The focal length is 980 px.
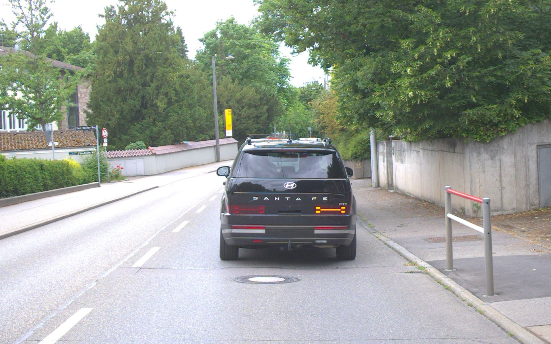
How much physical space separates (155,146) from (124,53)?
24.2 feet

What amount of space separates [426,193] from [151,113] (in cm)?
5025

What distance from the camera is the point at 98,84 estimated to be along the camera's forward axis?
74.1 metres

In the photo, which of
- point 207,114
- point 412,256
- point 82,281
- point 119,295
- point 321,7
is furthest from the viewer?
point 207,114

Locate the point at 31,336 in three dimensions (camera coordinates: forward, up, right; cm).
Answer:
(834, -141, -205)

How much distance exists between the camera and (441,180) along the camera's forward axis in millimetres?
23221

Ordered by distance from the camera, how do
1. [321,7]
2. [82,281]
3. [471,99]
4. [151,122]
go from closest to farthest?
[82,281] → [471,99] → [321,7] → [151,122]

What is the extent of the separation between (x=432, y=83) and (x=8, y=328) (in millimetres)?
11560

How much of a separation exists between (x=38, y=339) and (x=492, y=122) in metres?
12.5

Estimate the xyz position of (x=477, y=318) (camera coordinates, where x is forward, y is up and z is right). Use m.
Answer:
(9.16, -1.39, 1.90)

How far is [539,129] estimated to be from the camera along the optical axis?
19.1m

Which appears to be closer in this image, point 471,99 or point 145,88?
point 471,99

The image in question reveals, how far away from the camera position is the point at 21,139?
195 ft

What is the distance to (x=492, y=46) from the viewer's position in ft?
60.6

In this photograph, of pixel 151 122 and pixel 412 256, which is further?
pixel 151 122

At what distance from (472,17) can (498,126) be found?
2.33m

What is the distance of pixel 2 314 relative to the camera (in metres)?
9.77

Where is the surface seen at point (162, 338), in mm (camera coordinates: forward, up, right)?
(8361, -1435, -946)

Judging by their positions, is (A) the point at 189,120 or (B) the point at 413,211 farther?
(A) the point at 189,120

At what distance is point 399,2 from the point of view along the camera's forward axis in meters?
19.6

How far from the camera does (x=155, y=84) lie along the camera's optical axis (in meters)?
75.2

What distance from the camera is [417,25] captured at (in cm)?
1946

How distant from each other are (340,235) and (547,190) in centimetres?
803
